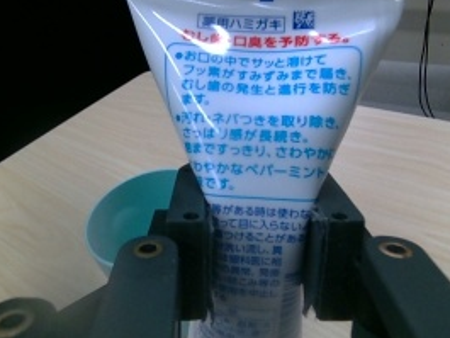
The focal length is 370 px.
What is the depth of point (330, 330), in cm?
25.7
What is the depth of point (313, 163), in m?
0.080
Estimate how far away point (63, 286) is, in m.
0.326
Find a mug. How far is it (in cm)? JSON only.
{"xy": [129, 219], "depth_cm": 27.0}
